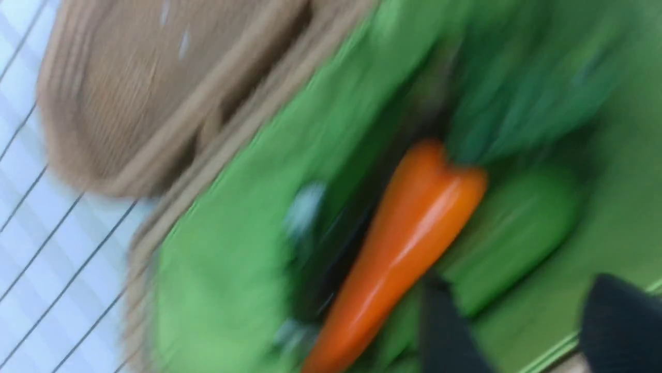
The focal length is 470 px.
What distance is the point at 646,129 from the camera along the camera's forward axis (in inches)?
7.29

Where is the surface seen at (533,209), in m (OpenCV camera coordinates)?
(0.089, 0.007, 0.209)

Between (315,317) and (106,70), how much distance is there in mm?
216

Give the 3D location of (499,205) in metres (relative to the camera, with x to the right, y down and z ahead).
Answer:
(0.076, 0.006, 0.214)

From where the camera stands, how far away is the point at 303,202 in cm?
28.9

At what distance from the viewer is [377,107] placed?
25.7 centimetres

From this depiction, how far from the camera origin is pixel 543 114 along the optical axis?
0.648 feet

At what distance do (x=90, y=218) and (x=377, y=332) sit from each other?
0.879ft

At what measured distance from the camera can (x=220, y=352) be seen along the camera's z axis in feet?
0.825

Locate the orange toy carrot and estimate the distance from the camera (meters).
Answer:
(403, 248), 0.221 meters

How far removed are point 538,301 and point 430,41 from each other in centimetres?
13.1

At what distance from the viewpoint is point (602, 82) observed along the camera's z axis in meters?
0.188

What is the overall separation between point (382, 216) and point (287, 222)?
8.3 cm

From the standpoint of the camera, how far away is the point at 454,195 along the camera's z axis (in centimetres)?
21.0

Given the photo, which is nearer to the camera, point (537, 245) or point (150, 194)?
point (537, 245)

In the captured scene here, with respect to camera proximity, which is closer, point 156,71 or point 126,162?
point 126,162

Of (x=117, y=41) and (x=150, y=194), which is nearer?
(x=150, y=194)

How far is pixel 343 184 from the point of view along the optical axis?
27.7 centimetres
